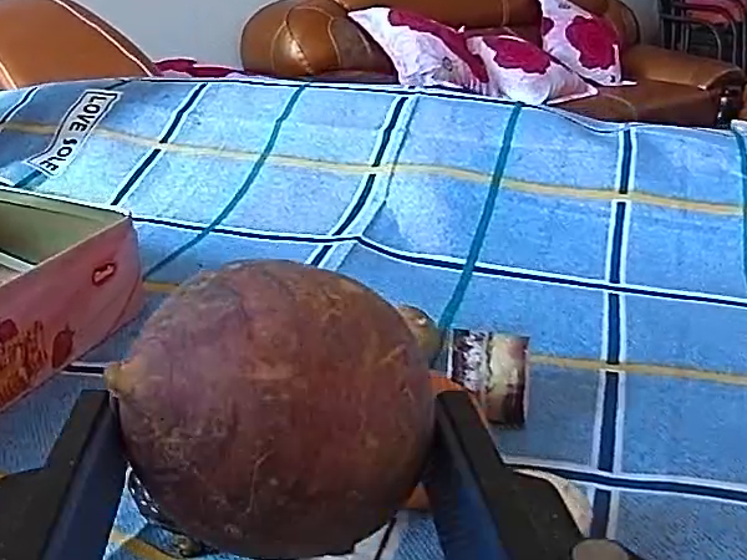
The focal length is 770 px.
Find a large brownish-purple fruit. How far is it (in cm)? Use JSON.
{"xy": [275, 395], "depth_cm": 9.6}
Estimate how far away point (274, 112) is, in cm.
53.6
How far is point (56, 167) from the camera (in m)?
0.545
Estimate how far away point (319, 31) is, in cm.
254.1
